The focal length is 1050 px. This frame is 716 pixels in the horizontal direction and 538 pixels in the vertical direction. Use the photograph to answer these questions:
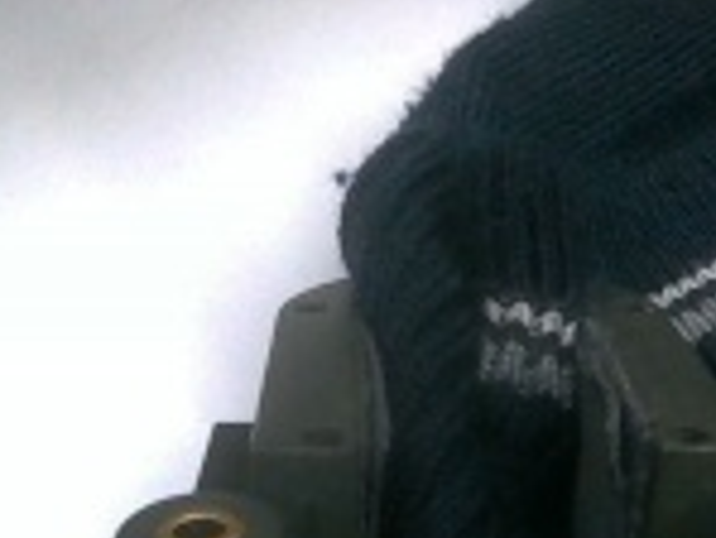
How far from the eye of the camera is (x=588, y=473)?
0.271ft

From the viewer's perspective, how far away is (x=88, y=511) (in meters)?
0.116

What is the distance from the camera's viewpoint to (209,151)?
14.6cm

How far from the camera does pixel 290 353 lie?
87 mm

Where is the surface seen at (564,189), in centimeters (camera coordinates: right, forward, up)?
(2.0, 10.2, 0.8)

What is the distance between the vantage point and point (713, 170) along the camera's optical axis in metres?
0.108

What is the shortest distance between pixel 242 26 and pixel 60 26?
0.027 m

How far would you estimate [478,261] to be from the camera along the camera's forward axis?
0.095 m

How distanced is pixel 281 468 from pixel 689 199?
54 millimetres

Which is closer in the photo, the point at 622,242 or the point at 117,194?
the point at 622,242

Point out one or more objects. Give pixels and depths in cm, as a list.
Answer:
- knit (478, 391): 8.9 cm

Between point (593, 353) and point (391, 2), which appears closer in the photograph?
point (593, 353)

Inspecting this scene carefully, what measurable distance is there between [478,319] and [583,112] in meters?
0.035

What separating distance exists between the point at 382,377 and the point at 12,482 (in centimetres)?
5.4

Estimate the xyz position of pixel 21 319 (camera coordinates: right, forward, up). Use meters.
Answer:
(-0.042, 0.130, -0.006)

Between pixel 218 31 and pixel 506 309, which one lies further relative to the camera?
pixel 218 31

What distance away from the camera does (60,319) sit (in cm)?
13.1

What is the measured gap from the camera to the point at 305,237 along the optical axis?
0.140m
